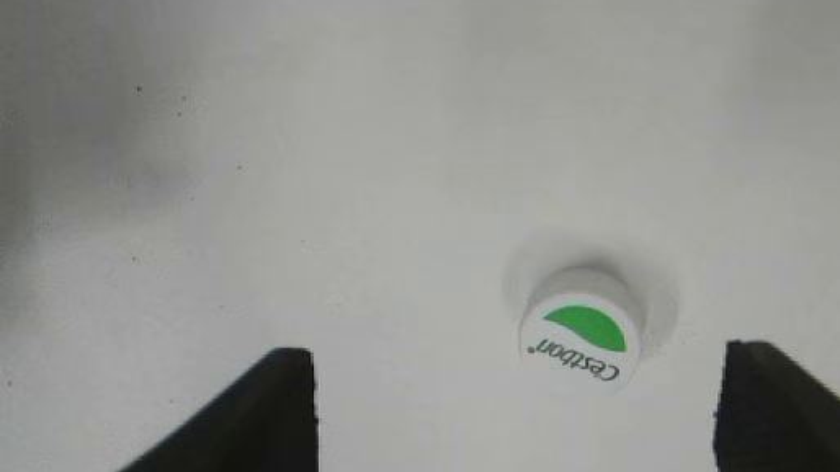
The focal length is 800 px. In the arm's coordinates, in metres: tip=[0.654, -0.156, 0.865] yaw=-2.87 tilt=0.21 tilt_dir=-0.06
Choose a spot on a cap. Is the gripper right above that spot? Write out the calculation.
Cap: pixel (577, 332)
Where the gripper would land: (572, 240)
Offset right in the image ≈ 0.002 m
Offset up in the image ≈ -0.021 m
Image right, in the arm's axes = (cos(yaw), sin(yaw)) = (cos(-2.87), sin(-2.87)) = (-0.963, -0.268)
Image up, in the arm's axes = (-sin(yaw), cos(yaw)) = (0.268, -0.963)
Move = offset right × image right + offset up × image up = 0.002 × (-0.963, -0.268) + (-0.021) × (0.268, -0.963) = (-0.008, 0.020) m
Target = tip + move = (0.654, -0.156) + (-0.008, 0.020) = (0.646, -0.136) m
Distance to move = √((-0.008)² + 0.020²) = 0.022 m
Lined up (within 0.02 m)? 0.022 ≥ 0.02, so no
